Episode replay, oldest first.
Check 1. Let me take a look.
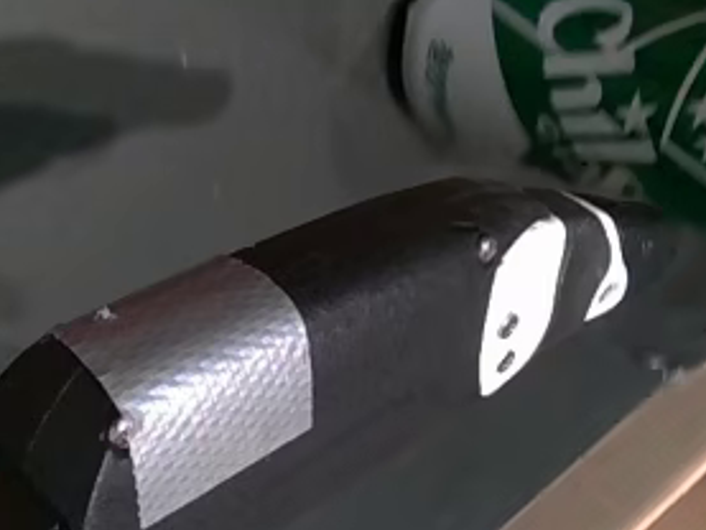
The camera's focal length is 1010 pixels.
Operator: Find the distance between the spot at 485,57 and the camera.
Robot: Approximately 25.5 cm.
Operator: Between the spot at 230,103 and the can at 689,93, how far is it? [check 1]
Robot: Approximately 10.1 cm.
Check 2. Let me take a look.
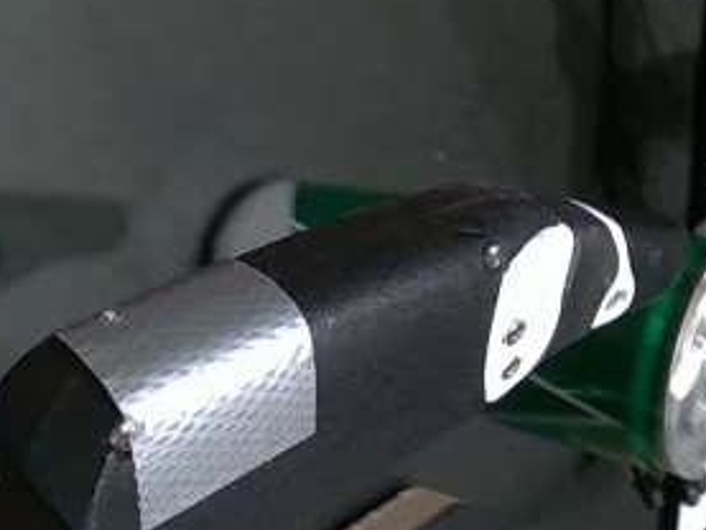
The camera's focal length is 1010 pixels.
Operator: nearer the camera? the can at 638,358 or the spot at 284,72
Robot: The can at 638,358.
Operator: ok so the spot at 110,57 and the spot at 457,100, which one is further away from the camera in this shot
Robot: The spot at 457,100.
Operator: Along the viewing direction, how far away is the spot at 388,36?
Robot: Approximately 32.1 cm.
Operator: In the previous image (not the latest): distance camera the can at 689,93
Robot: Approximately 22.3 cm.
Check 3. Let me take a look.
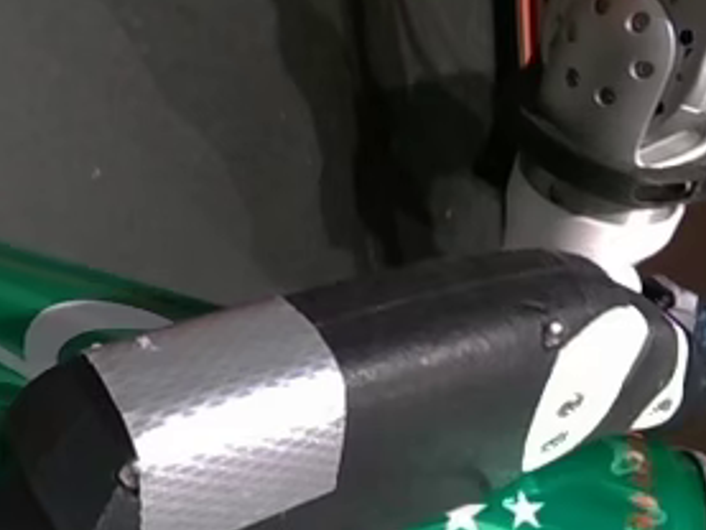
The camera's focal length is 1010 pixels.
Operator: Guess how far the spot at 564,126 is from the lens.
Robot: Approximately 30.2 cm.
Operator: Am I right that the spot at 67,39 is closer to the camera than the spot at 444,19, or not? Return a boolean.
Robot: True
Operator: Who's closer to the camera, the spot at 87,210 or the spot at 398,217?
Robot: The spot at 87,210.
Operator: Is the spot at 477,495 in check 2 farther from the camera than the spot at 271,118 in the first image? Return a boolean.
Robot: True
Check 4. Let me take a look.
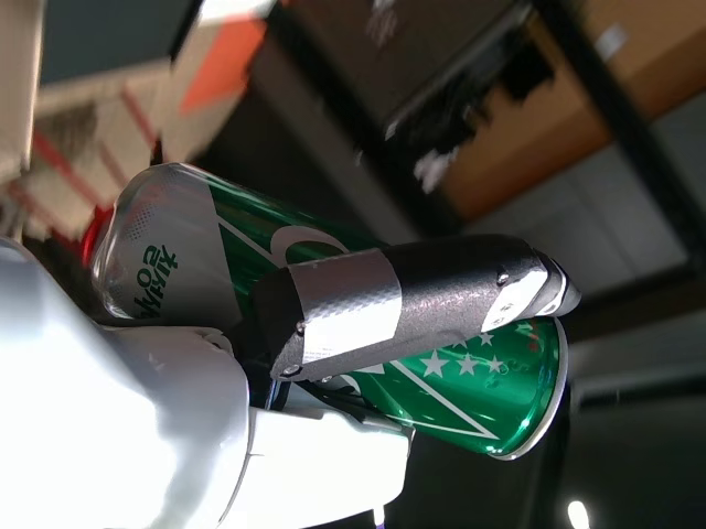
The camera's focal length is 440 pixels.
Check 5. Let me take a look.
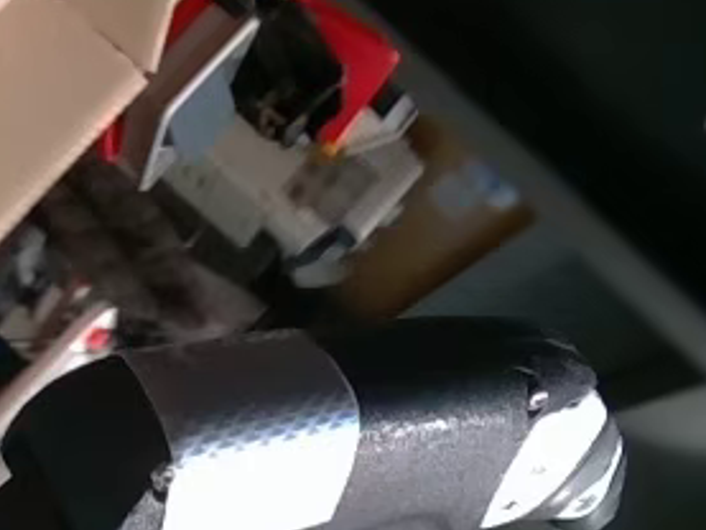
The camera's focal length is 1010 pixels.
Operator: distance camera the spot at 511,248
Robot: Approximately 425.7 cm.
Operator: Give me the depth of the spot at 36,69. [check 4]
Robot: Approximately 31.0 cm.
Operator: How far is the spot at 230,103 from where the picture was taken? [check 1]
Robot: Approximately 24.1 cm.
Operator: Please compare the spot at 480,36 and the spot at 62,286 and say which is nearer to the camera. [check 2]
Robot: The spot at 62,286.
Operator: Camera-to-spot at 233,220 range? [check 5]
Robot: Approximately 439.4 cm.
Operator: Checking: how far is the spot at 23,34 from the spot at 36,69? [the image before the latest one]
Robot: Approximately 2.8 cm.
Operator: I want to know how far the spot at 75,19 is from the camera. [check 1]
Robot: Approximately 20.4 cm.
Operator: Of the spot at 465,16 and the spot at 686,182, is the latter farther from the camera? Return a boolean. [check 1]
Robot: False
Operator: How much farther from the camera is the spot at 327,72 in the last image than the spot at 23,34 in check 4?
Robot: 174.2 cm.
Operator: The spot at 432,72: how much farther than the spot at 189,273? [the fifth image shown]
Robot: Approximately 107.7 cm.
